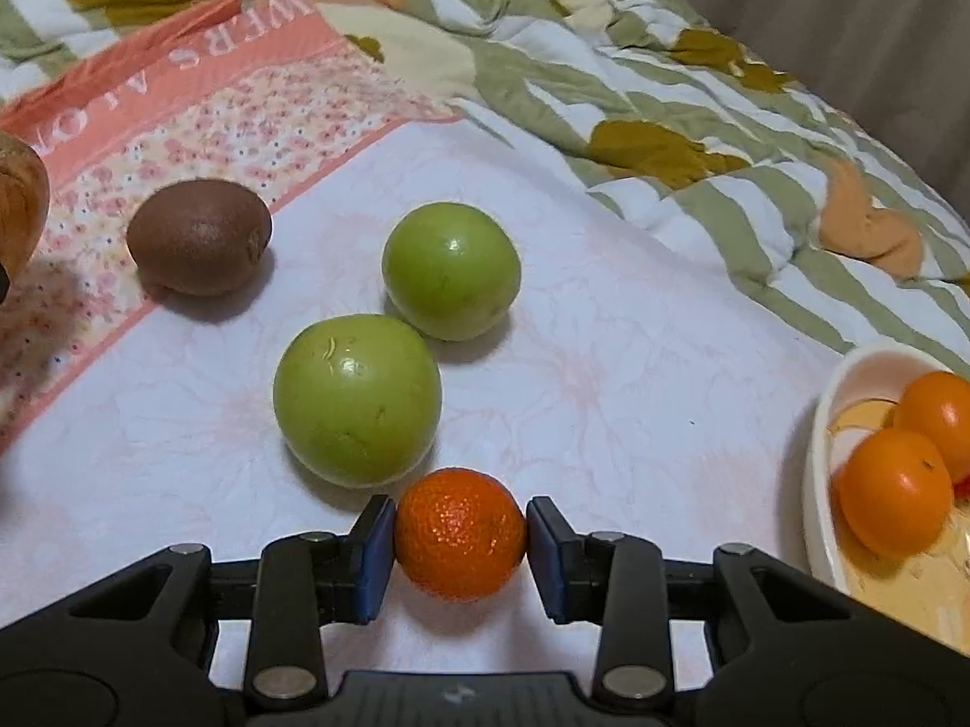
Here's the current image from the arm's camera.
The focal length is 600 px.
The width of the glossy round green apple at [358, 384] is 5.3 cm.
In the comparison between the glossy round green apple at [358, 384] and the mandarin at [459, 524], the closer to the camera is the mandarin.
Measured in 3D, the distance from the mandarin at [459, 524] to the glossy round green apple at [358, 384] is 6.1 cm.
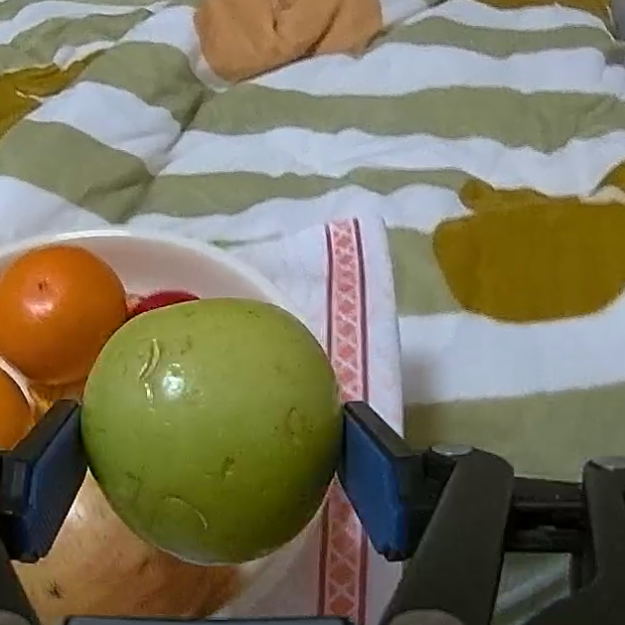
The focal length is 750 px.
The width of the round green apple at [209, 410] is 4.6 cm.
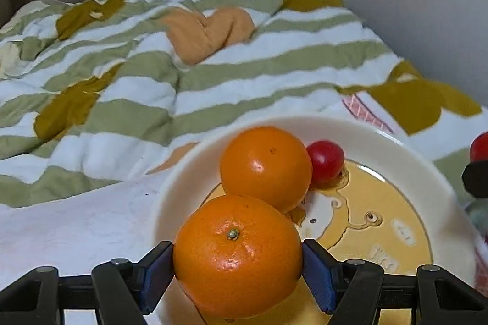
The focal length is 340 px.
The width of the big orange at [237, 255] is 5.3 cm.
